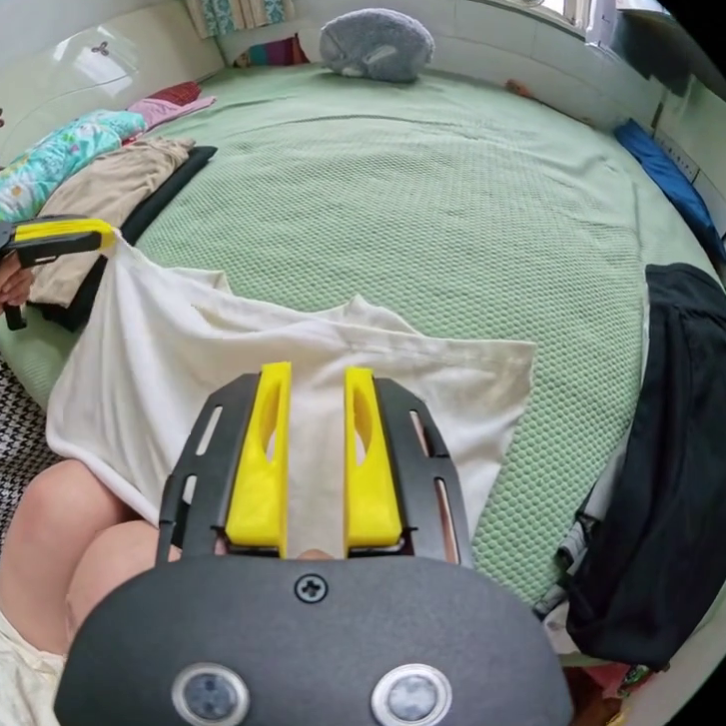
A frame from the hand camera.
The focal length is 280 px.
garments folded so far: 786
Question: Based on this photo, what's the distance between the point at (x=541, y=343) and the green bed at (x=438, y=191)?
Answer: 0.228 m

Question: Tell me the distance between the camera and the green bed at (x=438, y=191).
Answer: 0.317 m

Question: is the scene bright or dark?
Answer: bright, looks like daylight

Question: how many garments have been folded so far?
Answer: 786 garments

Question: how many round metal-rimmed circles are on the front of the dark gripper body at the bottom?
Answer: there are two of them.

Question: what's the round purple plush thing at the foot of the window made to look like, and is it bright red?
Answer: not red, it's greyish; can't tell what it's meant to be

